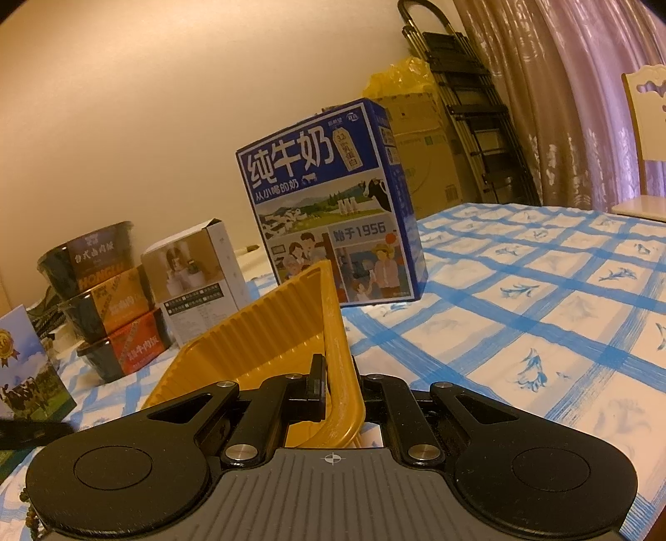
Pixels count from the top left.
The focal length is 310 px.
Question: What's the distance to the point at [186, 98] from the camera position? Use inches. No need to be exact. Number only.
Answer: 41

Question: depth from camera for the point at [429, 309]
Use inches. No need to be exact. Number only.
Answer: 15

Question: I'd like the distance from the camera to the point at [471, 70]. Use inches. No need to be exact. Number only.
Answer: 50

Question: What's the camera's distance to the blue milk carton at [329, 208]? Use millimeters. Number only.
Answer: 416

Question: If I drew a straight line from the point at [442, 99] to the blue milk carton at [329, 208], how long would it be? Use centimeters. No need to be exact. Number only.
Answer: 125

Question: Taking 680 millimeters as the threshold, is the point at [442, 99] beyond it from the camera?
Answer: Yes

